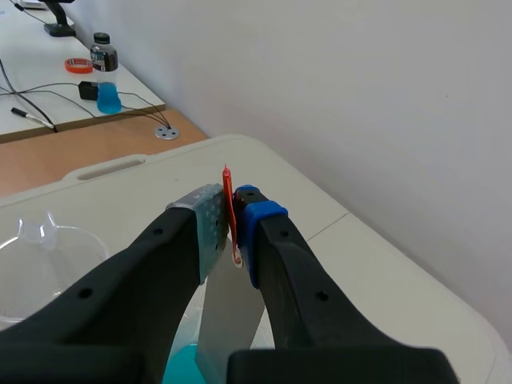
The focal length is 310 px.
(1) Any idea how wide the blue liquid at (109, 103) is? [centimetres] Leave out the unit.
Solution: 5.9
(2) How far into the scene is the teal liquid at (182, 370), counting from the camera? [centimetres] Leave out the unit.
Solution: 27.4
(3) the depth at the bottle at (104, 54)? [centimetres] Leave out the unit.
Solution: 83.5
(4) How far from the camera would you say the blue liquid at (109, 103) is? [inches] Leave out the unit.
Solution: 37.2
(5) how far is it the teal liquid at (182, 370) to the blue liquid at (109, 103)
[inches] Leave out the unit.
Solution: 34.8
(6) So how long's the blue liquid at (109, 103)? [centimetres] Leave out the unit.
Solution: 8.9
